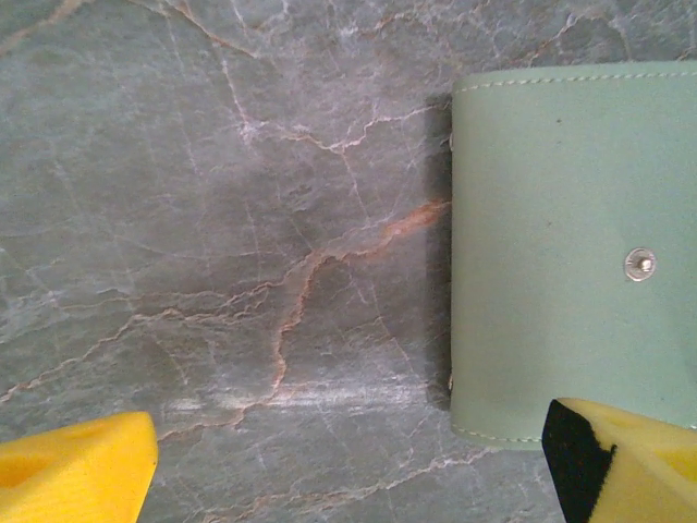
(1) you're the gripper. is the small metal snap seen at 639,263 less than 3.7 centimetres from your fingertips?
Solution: no
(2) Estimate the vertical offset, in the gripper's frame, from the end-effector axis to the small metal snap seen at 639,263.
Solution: up 2.2 centimetres
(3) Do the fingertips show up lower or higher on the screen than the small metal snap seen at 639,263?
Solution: lower
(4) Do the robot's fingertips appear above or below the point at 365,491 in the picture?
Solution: above
